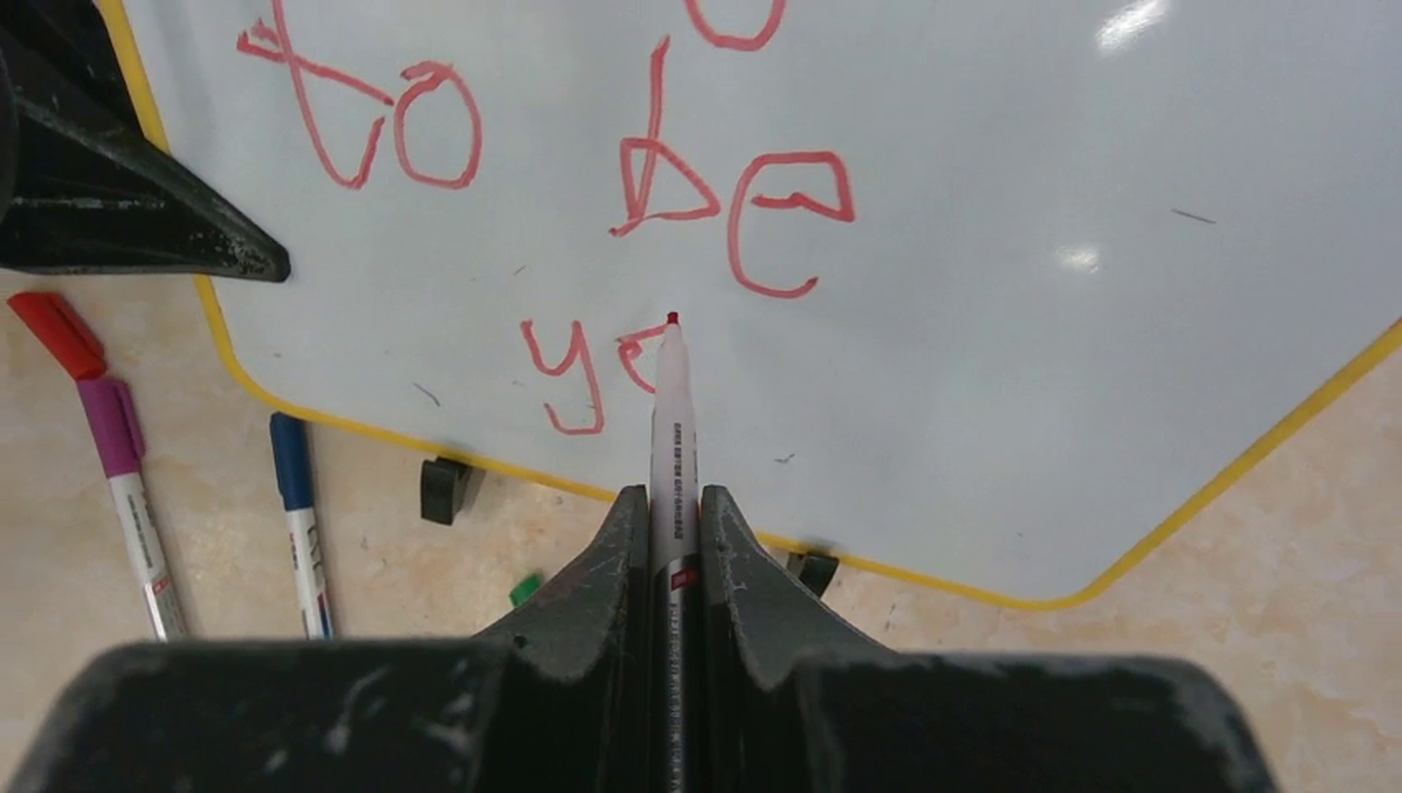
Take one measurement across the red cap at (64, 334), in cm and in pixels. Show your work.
Actual size ≈ 4.2 cm
Opposite edges: (28, 293), (100, 375)
Size in the image = √((100 - 28)² + (375 - 293)²) = 109 px
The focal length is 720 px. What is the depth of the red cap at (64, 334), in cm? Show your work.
Distance from the camera = focal length × actual size / size in the image = 720 × 4.2 / 109 = 27.7 cm
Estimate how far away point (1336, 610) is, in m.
0.327
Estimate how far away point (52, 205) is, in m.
0.205
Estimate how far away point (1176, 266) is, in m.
0.184
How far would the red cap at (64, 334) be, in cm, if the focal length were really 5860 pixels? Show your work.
Distance from the camera = focal length × actual size / size in the image = 5860 × 4.2 / 109 = 225.8 cm
